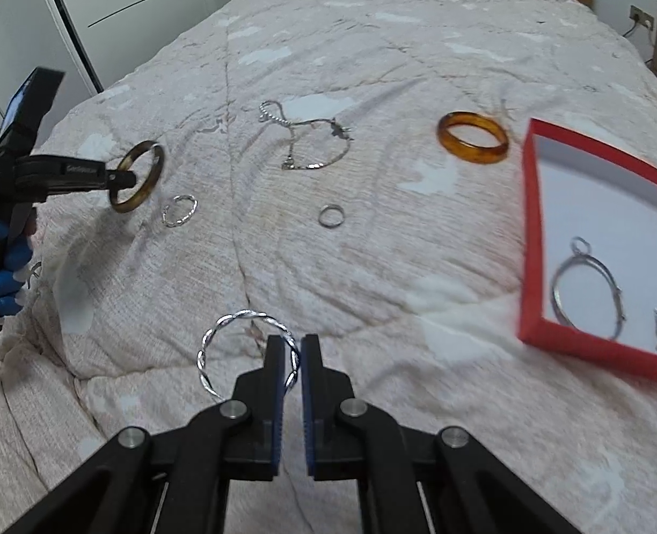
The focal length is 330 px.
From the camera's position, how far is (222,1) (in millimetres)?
1185

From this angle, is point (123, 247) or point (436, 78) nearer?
point (123, 247)

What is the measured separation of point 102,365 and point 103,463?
19.9 cm

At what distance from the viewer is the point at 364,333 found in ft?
0.632

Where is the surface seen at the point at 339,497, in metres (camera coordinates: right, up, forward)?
(0.009, -0.114, 0.135)

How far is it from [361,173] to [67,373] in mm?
311

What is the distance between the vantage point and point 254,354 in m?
0.198

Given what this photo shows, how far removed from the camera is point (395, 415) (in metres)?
0.160

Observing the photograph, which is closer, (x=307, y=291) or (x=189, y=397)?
(x=189, y=397)

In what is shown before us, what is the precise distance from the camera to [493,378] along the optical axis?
6.34 inches

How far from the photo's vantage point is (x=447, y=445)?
6.6cm

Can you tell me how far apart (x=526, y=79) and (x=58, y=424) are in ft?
2.216

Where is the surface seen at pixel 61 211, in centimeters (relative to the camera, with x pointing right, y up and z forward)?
(-33.8, 7.0, 31.6)

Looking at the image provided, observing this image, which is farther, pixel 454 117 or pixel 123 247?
pixel 454 117

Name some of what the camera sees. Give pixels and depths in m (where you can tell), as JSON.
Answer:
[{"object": "small silver ring", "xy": [330, 215]}, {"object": "twisted silver ring", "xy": [179, 211]}, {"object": "twisted silver bangle", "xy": [221, 331]}, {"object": "silver chain", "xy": [297, 132]}, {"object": "pink cloud-patterned quilt", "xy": [351, 57], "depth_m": 0.427}, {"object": "amber bangle", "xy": [473, 150]}]

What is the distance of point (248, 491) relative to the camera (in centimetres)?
14.0

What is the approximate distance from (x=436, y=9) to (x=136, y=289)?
0.933m

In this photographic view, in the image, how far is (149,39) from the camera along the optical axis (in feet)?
3.119
